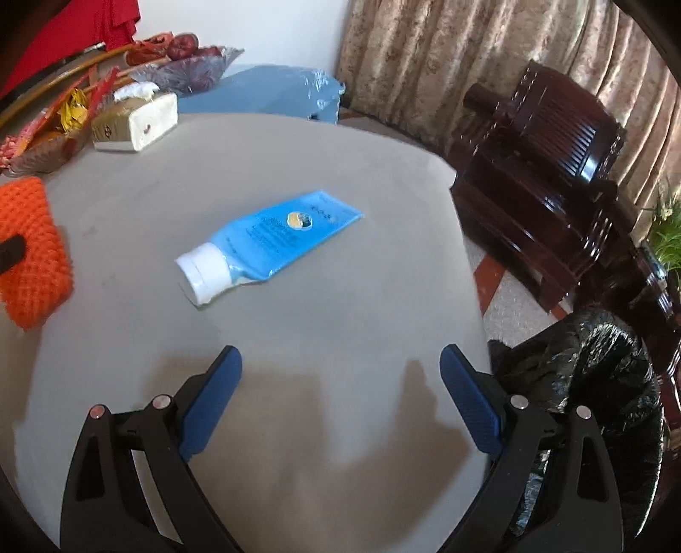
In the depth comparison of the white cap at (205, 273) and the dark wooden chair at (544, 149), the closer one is the white cap.
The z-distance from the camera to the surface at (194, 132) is 254 millimetres.
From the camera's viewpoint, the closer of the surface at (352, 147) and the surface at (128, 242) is the surface at (128, 242).
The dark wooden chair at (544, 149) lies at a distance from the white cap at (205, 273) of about 1617 millimetres.
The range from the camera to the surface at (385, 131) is 1674 millimetres.
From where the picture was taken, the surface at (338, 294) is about 153 millimetres away.
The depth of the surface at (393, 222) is 202 millimetres.
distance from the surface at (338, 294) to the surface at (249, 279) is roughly 52 millimetres
